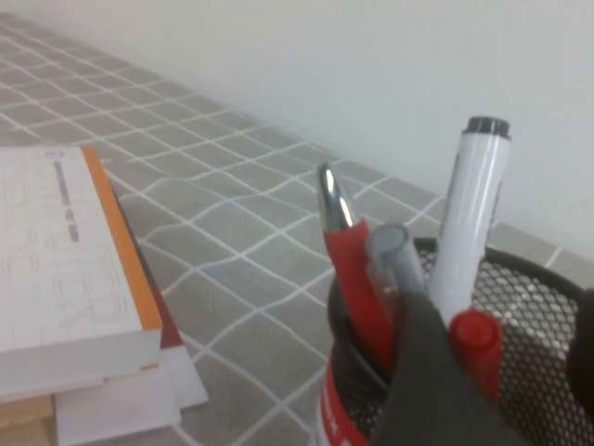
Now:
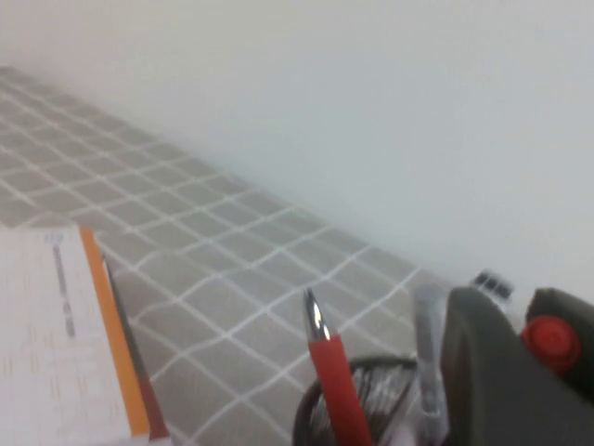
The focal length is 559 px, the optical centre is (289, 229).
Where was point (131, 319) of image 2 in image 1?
[139, 238]
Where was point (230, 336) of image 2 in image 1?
[245, 256]
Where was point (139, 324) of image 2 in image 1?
[148, 243]
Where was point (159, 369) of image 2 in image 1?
[170, 284]
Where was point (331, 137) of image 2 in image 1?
[345, 61]
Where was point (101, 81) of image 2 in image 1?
[102, 20]
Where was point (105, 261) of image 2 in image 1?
[111, 187]
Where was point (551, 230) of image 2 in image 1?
[584, 144]
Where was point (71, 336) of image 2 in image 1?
[75, 240]
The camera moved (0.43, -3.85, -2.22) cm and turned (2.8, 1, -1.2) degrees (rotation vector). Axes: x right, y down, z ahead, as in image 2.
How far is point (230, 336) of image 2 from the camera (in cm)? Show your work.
In image 1: (245, 256)
Lens distortion: small
Corrected for the turn = (245, 256) rotated by (-2.8, -1, 1.2) degrees = (234, 282)
Disparity in y = 282 - 336 = -54 px
Pixels from centre = 282 - 229 = 53 px
Depth = (focal length * move down - pixels from centre * move ahead) / disparity = (559 * (-3.85) - 53 * (-2.22)) / (-54) = (-2152.15 - (-117.66)) / (-54) = -2034.49 / (-54) = 37.7 cm
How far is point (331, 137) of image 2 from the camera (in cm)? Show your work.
In image 1: (345, 61)
Lens distortion: small
Corrected for the turn = (345, 61) rotated by (-2.8, -1, 1.2) degrees = (338, 92)
Disparity in y = 92 - 137 = -45 px
Pixels from centre = 92 - 229 = -137 px
Depth = (focal length * move down - pixels from centre * move ahead) / disparity = (559 * (-3.85) - (-137) * (-2.22)) / (-45) = (-2152.15 - 304.14) / (-45) = -2456.29 / (-45) = 54.6 cm
